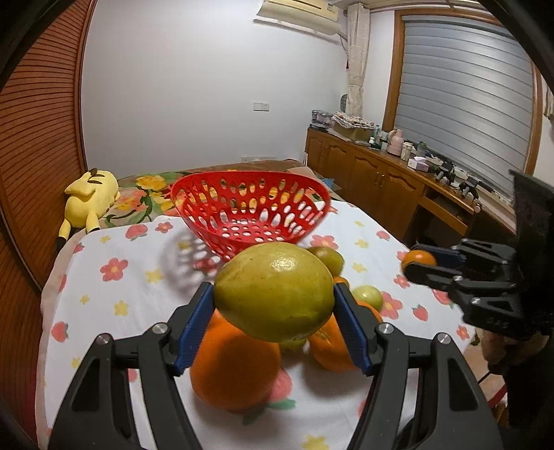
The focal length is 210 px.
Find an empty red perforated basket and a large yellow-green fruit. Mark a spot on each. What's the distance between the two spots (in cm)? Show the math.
Empty red perforated basket: pixel (249, 215), depth ≈ 42.3 cm
Large yellow-green fruit: pixel (274, 291), depth ≈ 9.8 cm
Offset in the image plane ≈ 7.7 cm
Depth offset = 42.3 - 9.8 = 32.5 cm
Straight-line distance = sqrt(offset in the image plane^2 + depth offset^2) = sqrt(7.7^2 + 32.5^2) = 33.4 cm
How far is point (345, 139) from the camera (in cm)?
174.0
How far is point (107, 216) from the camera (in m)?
0.736
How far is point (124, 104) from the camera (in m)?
1.314
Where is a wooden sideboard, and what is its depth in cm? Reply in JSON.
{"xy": [381, 180], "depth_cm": 147.6}
